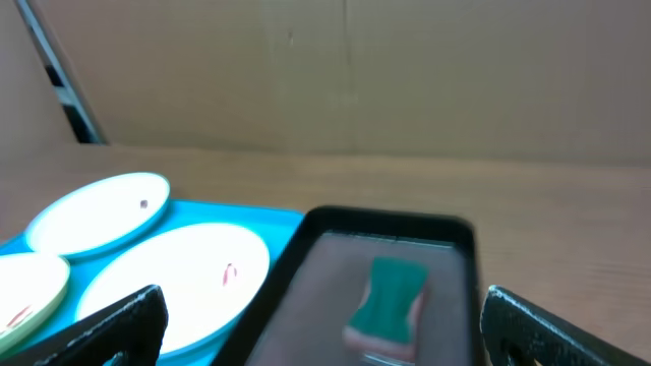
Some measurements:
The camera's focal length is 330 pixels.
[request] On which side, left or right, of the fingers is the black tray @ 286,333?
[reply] left
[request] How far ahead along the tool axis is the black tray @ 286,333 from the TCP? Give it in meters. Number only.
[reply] 0.138
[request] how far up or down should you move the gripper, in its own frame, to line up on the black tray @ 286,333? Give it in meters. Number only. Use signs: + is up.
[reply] -0.173
